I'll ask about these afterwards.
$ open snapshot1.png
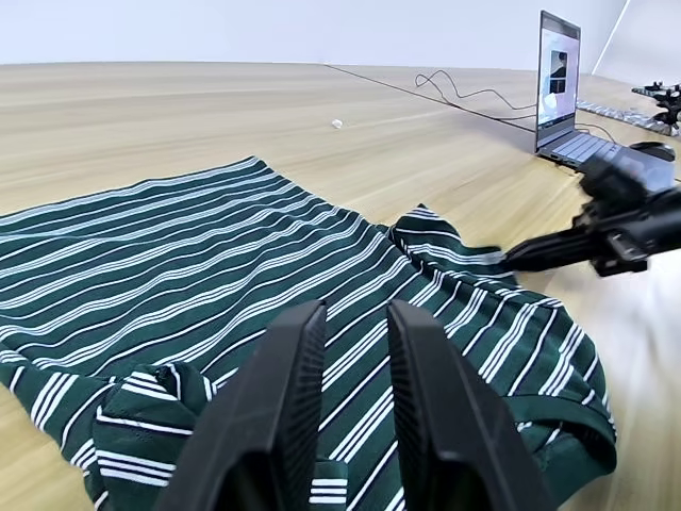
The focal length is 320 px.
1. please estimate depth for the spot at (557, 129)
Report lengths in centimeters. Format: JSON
{"value_cm": 59.6}
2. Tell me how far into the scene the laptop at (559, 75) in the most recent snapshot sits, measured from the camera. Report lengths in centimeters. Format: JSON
{"value_cm": 56.3}
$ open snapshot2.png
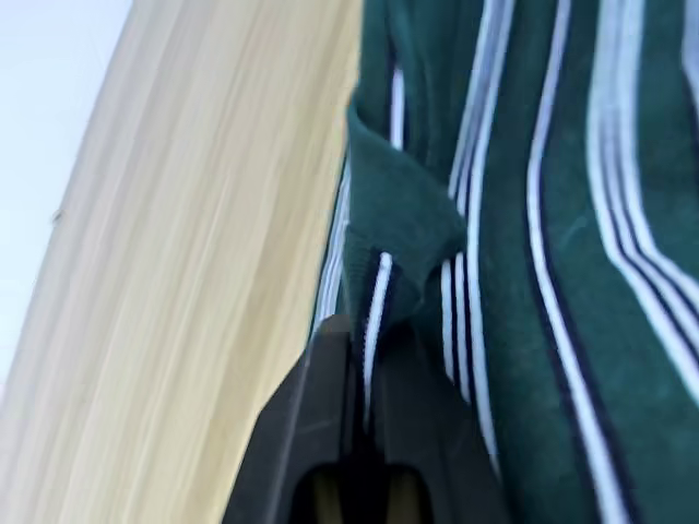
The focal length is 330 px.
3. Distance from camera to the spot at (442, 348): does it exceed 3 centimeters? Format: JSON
{"value": true}
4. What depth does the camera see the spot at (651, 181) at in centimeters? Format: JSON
{"value_cm": 7.7}
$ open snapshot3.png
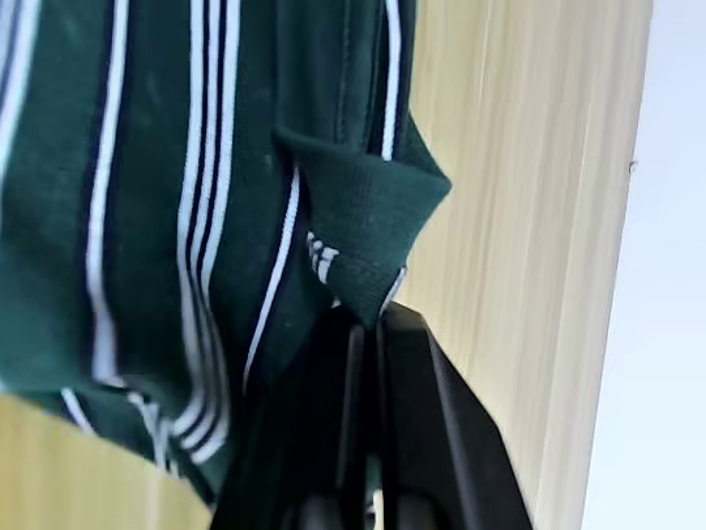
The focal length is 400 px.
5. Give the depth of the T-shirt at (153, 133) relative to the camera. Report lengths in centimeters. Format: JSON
{"value_cm": 9.6}
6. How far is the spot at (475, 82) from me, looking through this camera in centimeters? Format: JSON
{"value_cm": 20.8}
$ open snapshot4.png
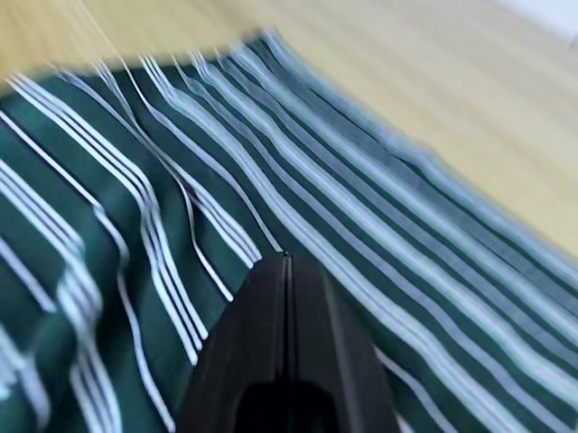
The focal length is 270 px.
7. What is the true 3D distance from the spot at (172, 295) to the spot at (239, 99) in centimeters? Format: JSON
{"value_cm": 14.7}
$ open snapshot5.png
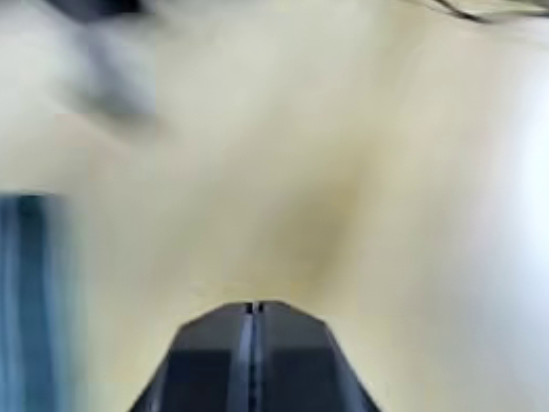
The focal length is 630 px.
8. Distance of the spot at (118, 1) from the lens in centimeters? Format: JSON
{"value_cm": 18.0}
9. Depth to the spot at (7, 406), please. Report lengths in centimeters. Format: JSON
{"value_cm": 18.7}
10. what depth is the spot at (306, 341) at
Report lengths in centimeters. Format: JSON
{"value_cm": 7.5}
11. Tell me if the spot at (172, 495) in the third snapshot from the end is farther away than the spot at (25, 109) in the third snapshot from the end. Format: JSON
{"value": true}
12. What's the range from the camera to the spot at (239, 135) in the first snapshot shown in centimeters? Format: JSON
{"value_cm": 47.2}
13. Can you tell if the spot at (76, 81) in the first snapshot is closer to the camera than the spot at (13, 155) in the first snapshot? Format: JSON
{"value": false}
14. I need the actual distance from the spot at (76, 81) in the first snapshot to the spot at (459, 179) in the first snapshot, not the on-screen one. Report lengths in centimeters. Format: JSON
{"value_cm": 62.8}
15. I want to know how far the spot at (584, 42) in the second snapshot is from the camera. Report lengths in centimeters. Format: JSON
{"value_cm": 8.7}
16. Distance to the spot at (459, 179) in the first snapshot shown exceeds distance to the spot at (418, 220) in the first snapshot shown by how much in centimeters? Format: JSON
{"value_cm": 14.5}
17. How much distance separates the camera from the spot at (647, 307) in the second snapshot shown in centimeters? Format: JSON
{"value_cm": 6.9}
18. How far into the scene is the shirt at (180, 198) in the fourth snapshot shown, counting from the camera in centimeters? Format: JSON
{"value_cm": 14.2}
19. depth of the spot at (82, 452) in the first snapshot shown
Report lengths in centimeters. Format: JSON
{"value_cm": 14.2}
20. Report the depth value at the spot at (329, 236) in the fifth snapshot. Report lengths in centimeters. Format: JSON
{"value_cm": 27.8}
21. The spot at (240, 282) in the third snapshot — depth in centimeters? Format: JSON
{"value_cm": 9.7}
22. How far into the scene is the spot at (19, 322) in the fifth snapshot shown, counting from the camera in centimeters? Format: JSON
{"value_cm": 21.2}
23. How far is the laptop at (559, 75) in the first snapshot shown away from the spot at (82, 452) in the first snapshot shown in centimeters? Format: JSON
{"value_cm": 77.6}
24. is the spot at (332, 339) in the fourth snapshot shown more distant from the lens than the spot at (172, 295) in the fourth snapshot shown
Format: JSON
{"value": false}
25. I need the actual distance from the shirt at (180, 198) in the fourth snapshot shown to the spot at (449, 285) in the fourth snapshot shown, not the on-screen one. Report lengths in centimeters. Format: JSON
{"value_cm": 15.3}
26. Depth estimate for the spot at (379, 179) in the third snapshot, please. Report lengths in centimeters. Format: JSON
{"value_cm": 8.5}
